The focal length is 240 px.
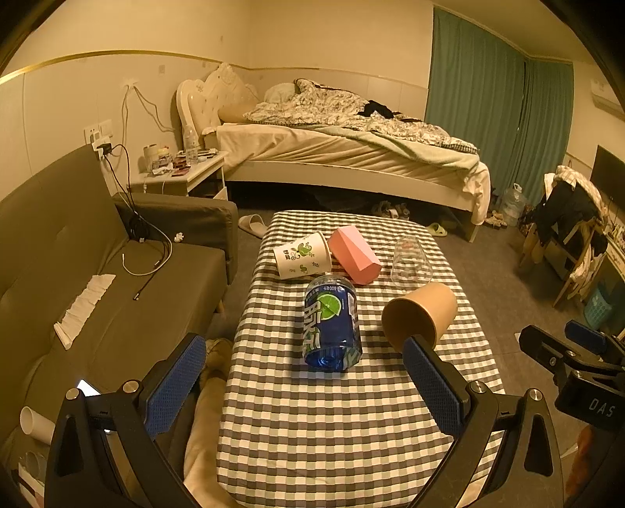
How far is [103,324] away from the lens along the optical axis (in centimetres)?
50.3

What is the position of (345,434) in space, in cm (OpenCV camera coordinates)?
(4.6, 18.5, 21.8)

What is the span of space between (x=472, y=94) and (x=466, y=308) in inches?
131.00

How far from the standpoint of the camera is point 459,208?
1.378 metres

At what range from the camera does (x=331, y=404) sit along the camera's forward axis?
0.810ft

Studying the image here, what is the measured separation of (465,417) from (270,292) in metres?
0.338

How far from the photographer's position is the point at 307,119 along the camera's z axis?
50.59 inches

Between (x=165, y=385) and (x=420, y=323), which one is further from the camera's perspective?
(x=420, y=323)

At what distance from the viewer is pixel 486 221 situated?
177.2cm

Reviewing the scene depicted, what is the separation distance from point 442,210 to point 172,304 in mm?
2012

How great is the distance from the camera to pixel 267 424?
0.734 ft

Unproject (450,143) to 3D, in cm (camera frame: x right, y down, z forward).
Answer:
(94.6, -79.9, 118.0)

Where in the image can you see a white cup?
(36, 424)

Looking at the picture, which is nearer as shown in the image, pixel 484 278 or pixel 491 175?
pixel 484 278

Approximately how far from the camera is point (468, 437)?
0.140ft

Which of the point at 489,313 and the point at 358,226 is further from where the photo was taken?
the point at 489,313

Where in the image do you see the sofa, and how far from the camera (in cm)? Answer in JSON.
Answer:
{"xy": [116, 296], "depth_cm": 58.6}

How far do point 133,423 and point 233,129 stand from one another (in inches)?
62.62

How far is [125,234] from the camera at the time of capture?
790 millimetres
